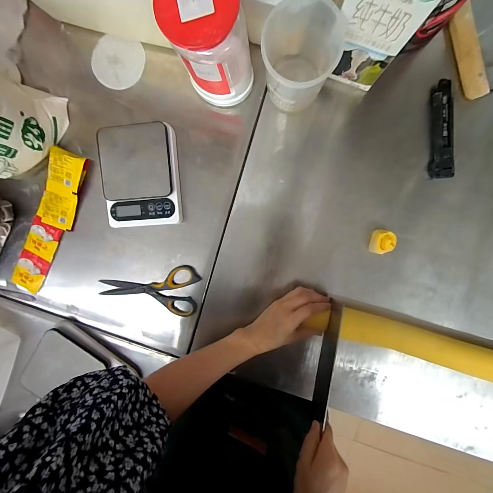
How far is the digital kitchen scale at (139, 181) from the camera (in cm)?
45.6
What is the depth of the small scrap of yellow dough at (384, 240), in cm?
44.8
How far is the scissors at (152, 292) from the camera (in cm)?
48.3
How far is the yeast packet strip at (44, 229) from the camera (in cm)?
49.4
